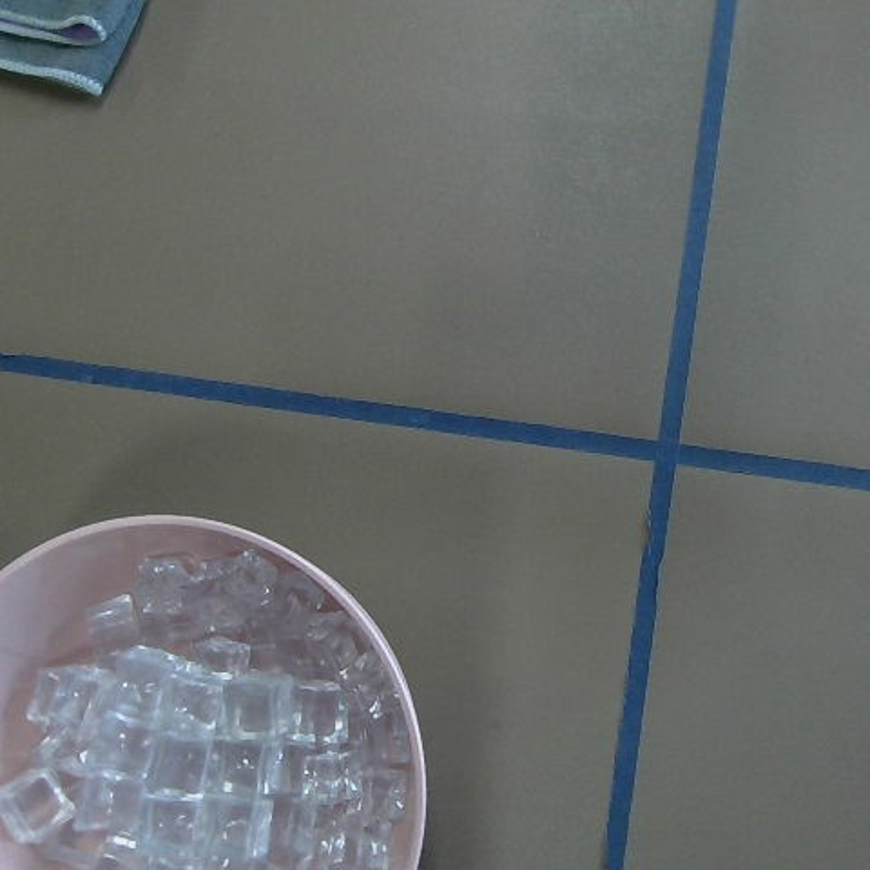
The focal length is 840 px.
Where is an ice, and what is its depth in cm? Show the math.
Location: (33, 805)
Endpoints: (16, 778), (49, 832)
Size in the image = √((49 − 16)² + (832 − 778)²) = 63 px
Real size ≈ 2.7 cm
Depth = focal length × real size ÷ size in the image = 840 × 2.7 ÷ 63 = 36.0 cm
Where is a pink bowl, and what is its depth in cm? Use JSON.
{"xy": [22, 624], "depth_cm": 34.6}
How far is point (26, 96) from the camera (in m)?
0.440
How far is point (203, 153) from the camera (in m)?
0.432
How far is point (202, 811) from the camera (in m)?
0.341
